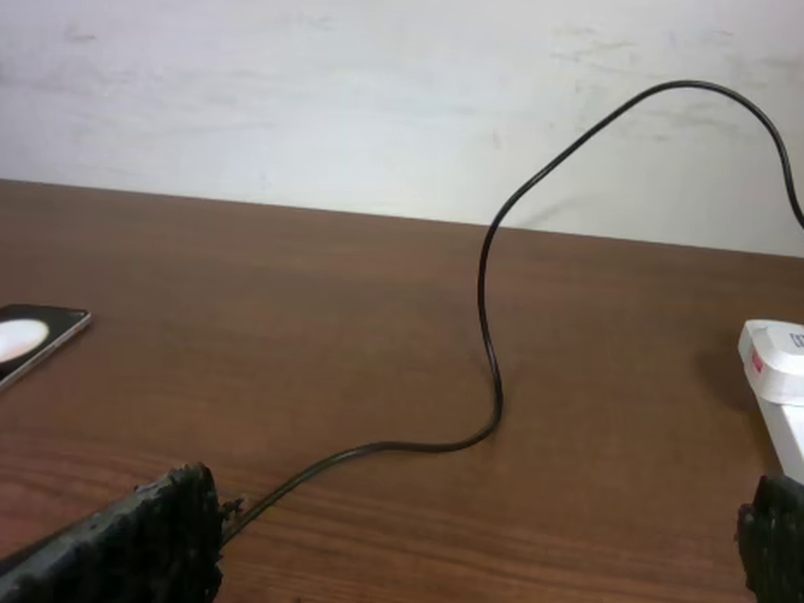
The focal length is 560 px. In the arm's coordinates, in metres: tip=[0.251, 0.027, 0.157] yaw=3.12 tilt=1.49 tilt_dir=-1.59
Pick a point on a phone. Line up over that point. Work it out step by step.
Phone: pixel (2, 346)
Spot straight below the gripper: below the image
Offset right in the image ≈ -0.338 m
Offset up in the image ≈ 0.251 m
Image right, in the arm's axes = (cos(yaw), sin(yaw)) = (cos(3.12), sin(3.12)) = (-1.000, 0.022)
Image up, in the arm's axes = (-sin(yaw), cos(yaw)) = (-0.022, -1.000)
Move = offset right × image right + offset up × image up = -0.338 × (-1.000, 0.022) + 0.251 × (-0.022, -1.000) = (0.332, -0.258) m
Target = tip + move = (0.251, 0.027) + (0.332, -0.258) = (0.583, -0.231) m
Length of the move = √(0.332² + (-0.258)²) = 0.420 m
Lined up to begin with (within 0.02 m)? 0.420 ≥ 0.02, so no
